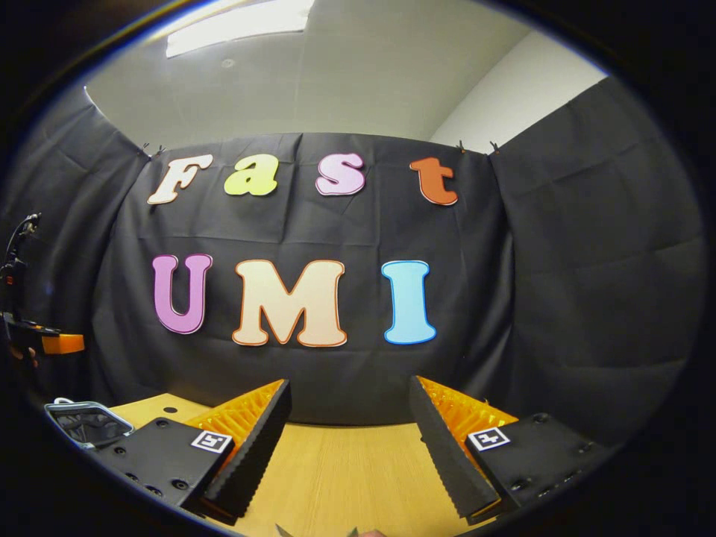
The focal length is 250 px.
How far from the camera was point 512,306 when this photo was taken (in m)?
0.830

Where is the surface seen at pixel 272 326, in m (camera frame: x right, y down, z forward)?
(-0.261, 0.200, 0.681)

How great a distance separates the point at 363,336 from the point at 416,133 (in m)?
2.535

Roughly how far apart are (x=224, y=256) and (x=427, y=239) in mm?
726

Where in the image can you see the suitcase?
(87, 424)

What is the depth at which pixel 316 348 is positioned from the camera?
683 mm

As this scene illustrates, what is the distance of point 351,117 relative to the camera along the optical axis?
6.533ft

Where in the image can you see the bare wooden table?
(337, 462)

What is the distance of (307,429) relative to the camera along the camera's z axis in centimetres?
61.3

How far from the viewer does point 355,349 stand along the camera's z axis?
2.283 feet

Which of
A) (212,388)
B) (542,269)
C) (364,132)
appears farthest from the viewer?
(364,132)

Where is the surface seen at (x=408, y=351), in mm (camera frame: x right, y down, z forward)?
(162, 299, 710)

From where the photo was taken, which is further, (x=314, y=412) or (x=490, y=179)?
(x=490, y=179)

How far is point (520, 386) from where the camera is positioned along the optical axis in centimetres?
66.5

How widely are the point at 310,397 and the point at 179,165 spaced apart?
1305 mm

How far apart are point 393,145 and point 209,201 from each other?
0.867 metres

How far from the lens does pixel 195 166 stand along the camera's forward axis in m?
0.847

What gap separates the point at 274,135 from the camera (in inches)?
37.38
